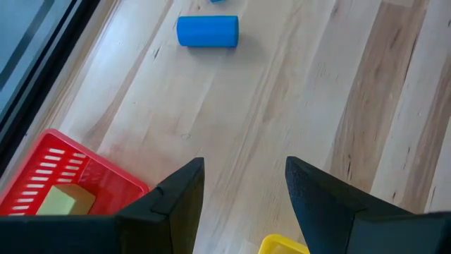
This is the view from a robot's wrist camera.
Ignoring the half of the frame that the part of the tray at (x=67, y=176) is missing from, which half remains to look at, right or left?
left
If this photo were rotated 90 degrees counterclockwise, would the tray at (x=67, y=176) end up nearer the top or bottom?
bottom
